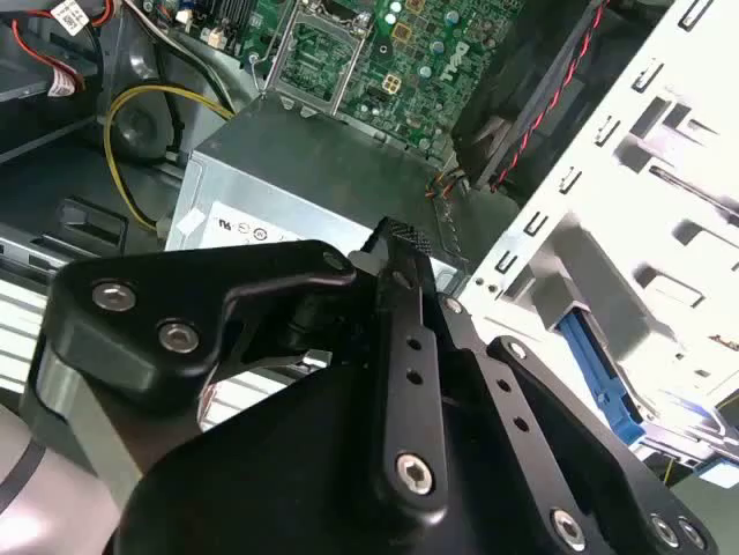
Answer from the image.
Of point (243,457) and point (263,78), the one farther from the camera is point (263,78).
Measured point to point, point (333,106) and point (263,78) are 0.057 meters apart.
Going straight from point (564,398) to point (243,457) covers 0.073 meters.
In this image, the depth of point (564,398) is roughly 0.103 meters.
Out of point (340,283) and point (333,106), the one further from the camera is point (333,106).
